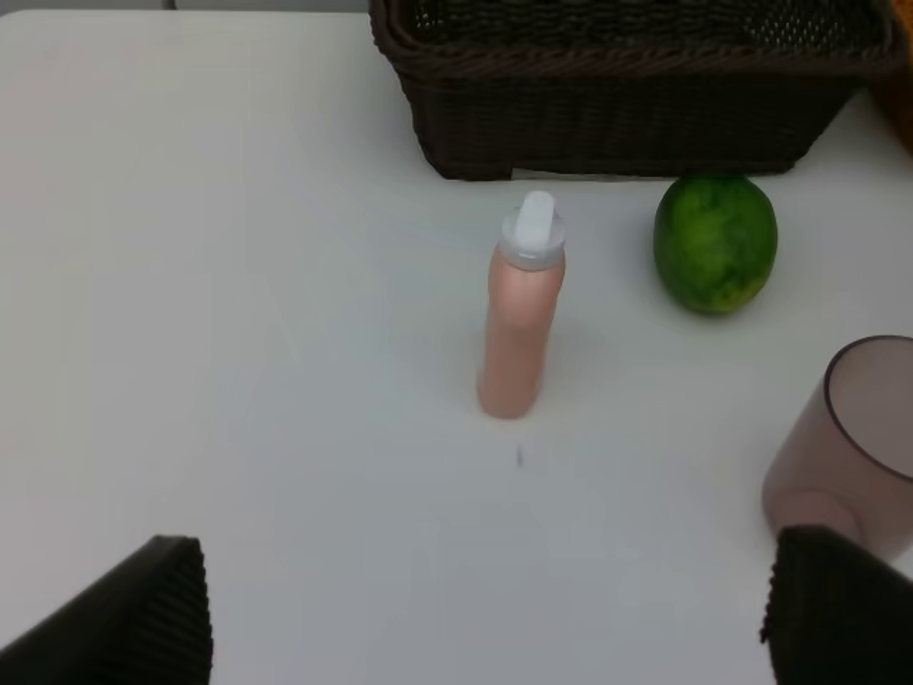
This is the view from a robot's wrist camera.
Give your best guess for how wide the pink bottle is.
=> 2.9 cm
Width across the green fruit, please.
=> 6.2 cm
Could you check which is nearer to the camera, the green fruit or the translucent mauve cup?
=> the translucent mauve cup
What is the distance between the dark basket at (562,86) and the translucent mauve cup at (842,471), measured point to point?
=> 25.0 cm
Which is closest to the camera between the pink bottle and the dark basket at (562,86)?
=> the pink bottle
